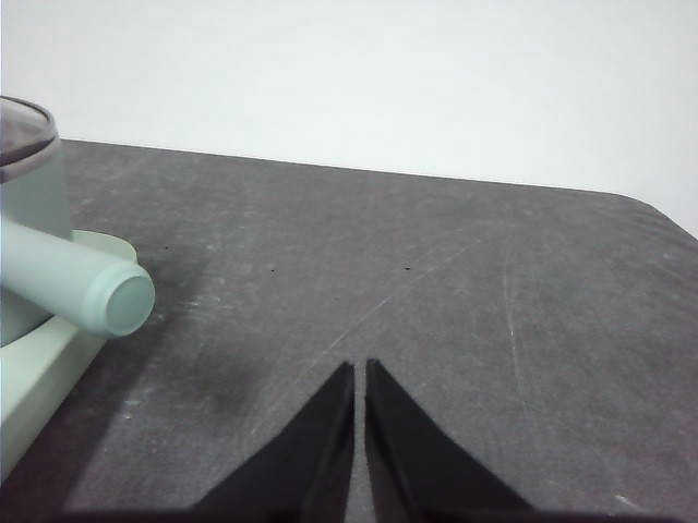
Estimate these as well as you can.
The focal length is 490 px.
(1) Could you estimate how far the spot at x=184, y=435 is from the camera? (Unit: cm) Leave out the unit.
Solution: 27.5
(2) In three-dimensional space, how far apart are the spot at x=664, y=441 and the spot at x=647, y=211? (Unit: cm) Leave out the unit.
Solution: 48.1
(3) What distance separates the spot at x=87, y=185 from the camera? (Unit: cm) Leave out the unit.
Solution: 56.3
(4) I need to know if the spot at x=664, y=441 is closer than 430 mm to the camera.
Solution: yes
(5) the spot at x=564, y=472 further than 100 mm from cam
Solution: yes
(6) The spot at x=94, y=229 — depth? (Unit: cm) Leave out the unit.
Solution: 47.5
